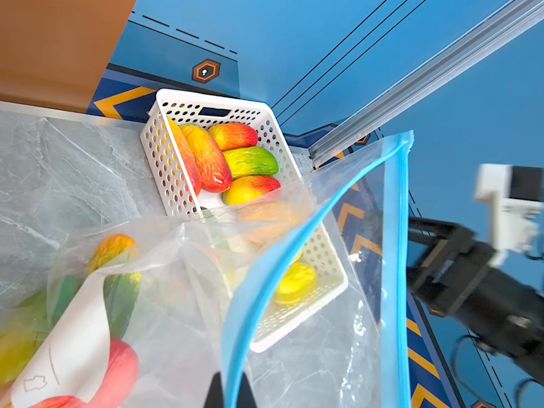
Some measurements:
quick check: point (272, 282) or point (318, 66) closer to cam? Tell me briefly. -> It's point (272, 282).
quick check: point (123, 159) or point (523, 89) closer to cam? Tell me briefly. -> It's point (123, 159).
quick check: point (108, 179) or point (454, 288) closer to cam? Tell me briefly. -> It's point (454, 288).
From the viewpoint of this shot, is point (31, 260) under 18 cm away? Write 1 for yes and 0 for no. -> 0
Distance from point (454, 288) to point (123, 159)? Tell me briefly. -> Around 41.1 cm, point to point.
